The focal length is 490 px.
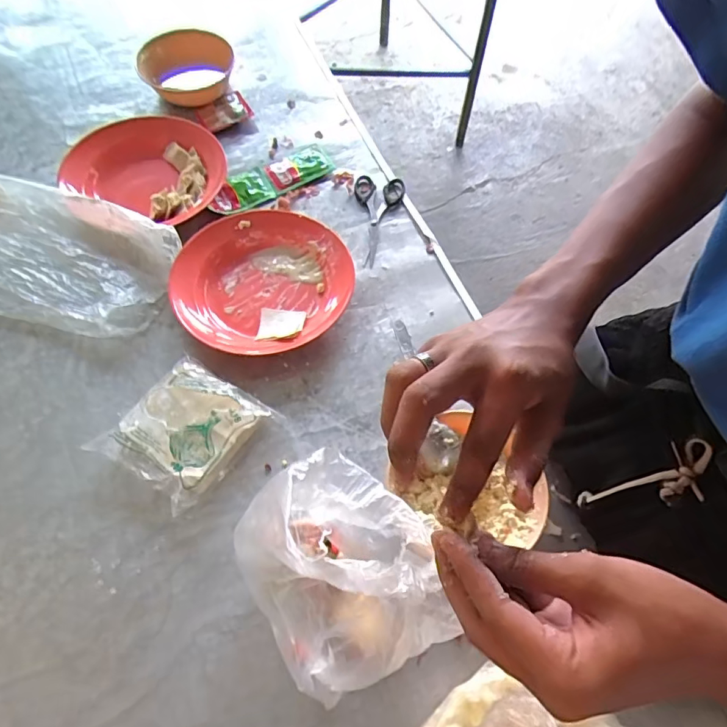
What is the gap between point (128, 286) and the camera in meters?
0.569

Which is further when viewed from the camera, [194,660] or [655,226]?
[194,660]

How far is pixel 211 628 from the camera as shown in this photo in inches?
16.62

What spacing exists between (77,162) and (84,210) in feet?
0.316

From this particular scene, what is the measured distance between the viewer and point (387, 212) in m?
0.671

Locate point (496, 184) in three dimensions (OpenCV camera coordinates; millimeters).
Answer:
(466, -629, 1716)

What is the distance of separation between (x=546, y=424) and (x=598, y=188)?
5.545ft

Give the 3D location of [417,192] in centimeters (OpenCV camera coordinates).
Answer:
(18.8, -59.4, 169.8)

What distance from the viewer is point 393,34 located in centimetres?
192.0

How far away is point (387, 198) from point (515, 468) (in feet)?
1.652

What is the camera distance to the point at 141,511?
46.6 cm

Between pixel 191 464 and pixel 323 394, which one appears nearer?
pixel 191 464

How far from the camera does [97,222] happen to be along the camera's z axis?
0.590m

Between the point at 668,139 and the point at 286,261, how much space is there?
1.382ft

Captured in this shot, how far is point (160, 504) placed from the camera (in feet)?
1.531

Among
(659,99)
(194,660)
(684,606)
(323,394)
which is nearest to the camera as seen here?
(684,606)

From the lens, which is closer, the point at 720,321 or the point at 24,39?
the point at 720,321

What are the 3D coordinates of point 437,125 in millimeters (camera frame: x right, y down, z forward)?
(275, -880, 1810)

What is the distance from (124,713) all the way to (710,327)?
503 millimetres

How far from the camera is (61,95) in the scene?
722mm

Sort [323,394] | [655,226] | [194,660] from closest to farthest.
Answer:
[655,226] < [194,660] < [323,394]

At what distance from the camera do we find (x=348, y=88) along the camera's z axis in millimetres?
1844

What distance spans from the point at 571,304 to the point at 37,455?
19.80 inches
